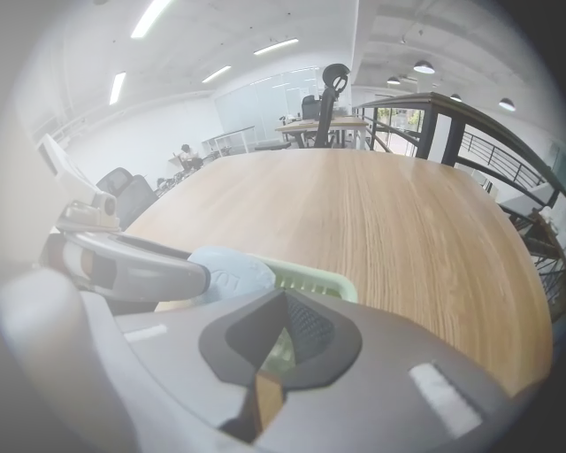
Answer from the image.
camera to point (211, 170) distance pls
0.503 m
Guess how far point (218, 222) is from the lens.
0.234 m
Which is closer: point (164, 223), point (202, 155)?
point (164, 223)
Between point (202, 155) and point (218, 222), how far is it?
5.740 m
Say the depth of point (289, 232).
0.188 m
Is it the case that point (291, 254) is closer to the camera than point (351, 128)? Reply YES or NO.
YES
